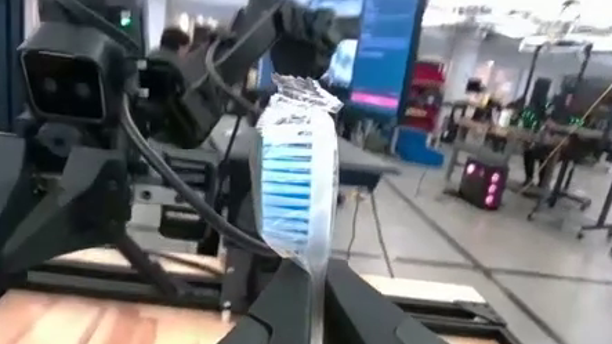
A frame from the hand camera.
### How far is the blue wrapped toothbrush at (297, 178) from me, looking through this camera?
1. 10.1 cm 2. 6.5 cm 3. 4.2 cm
1

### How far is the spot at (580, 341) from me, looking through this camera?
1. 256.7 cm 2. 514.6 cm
1

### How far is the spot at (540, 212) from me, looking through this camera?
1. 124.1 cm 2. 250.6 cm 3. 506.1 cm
3

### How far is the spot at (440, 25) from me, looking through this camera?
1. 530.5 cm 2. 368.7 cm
1

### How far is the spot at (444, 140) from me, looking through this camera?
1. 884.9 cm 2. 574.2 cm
2

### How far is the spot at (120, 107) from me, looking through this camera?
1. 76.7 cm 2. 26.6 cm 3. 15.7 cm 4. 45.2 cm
2

